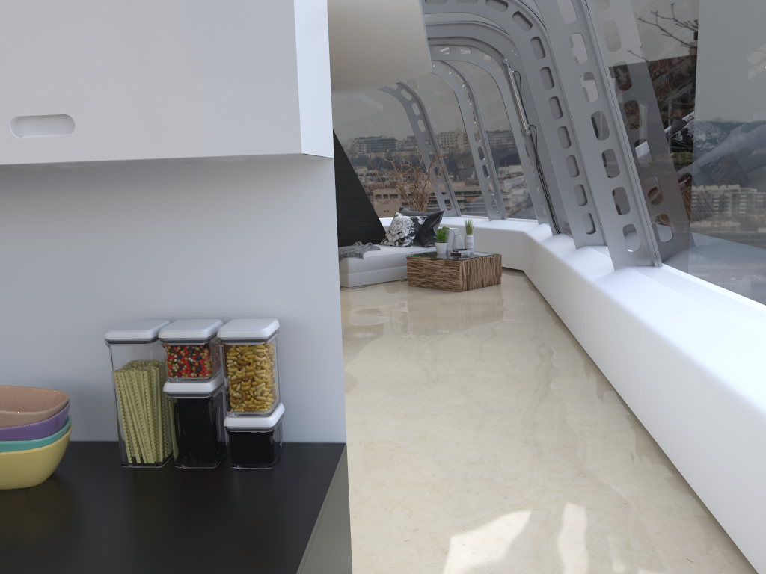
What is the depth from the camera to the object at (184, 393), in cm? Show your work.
Edges: (114, 393), (279, 393)
Real size across the line of sight ~ 36.8 cm
Size in the image = 279 - 114 = 165 px
Focal length ~ 660 px
Distance from the camera = focal length * real size / size in the image = 660 * 36.8 / 165 = 147.2 cm
